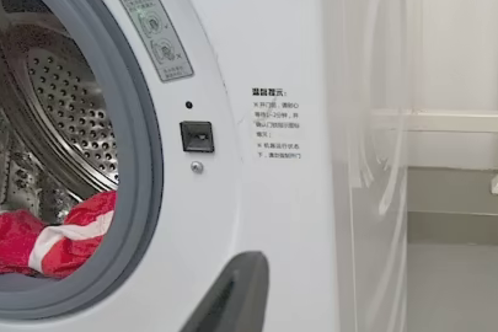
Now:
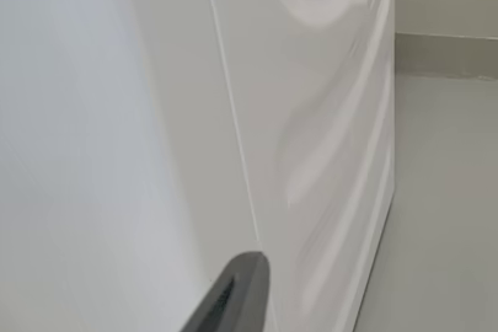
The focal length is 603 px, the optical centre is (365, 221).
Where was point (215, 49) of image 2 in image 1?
[352, 239]
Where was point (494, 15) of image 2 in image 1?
[475, 197]
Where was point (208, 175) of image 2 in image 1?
[345, 304]
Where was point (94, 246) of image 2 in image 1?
out of view
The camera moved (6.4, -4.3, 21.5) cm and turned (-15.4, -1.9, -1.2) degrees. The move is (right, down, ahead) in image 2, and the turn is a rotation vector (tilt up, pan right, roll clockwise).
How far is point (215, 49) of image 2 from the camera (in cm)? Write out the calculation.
In image 1: (352, 239)
Lens distortion: small
With the camera's turn undone = (352, 239) rotated by (15.4, 1.9, 1.2) degrees = (373, 74)
Parallax in x = 373 − 215 = 158 px
Pixels from centre = 373 − 365 = 8 px
Depth = (focal length × move right − pixels from centre × move ahead) / parallax = (603 × 6.4 − 8 × 21.5) / 158 = (3859.2 − 172) / 158 = 3687.2 / 158 = 23.3 cm
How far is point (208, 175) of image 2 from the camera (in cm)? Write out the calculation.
In image 1: (345, 304)
Lens distortion: small
With the camera's turn undone = (345, 304) rotated by (15.4, 1.9, 1.2) degrees = (365, 141)
Parallax in x = 365 − 208 = 157 px
Pixels from centre = 365 − 365 = 0 px
Depth = (focal length × move right − pixels from centre × move ahead) / parallax = (603 × 6.4 − 0 × 21.5) / 157 = (3859.2 − 0) / 157 = 3859.2 / 157 = 24.6 cm
